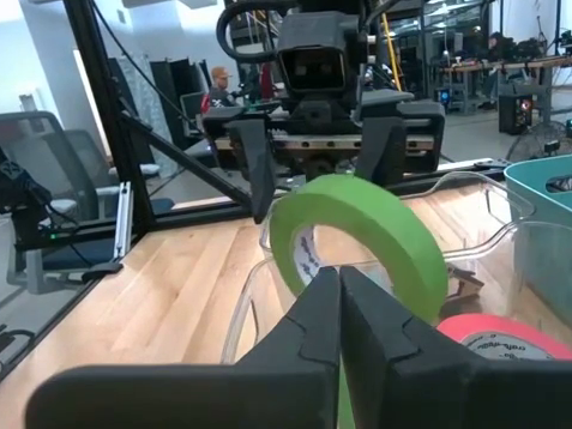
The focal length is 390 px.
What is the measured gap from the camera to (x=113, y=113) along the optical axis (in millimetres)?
694

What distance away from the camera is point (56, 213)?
0.819 metres

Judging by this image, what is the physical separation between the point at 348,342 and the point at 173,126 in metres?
5.120

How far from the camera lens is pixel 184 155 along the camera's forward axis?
2.481 feet

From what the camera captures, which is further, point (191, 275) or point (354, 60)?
point (191, 275)

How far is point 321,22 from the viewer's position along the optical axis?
0.258 m

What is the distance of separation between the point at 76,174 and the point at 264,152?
2.000 meters

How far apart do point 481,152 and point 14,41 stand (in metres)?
4.413

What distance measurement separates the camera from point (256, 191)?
0.891 feet

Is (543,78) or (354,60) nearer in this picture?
(354,60)

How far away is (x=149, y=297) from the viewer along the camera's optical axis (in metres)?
0.531

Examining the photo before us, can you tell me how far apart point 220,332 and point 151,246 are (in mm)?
348

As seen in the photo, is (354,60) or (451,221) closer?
(354,60)

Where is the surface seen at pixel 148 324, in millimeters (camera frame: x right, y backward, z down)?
(-163, -470, 131)

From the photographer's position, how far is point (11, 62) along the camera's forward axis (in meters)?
3.742

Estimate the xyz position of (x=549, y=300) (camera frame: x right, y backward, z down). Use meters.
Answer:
(0.250, -0.354, 0.081)

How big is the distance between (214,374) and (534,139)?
3635mm

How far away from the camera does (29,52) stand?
12.537 feet

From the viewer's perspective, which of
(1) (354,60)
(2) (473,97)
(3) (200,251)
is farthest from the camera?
(2) (473,97)

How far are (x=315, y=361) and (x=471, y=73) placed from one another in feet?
17.781

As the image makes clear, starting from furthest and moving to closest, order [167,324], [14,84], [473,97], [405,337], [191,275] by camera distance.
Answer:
[473,97] → [14,84] → [191,275] → [167,324] → [405,337]

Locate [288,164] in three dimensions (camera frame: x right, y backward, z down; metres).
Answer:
(0.002, -0.321, -0.041)

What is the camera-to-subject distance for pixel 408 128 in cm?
27.4
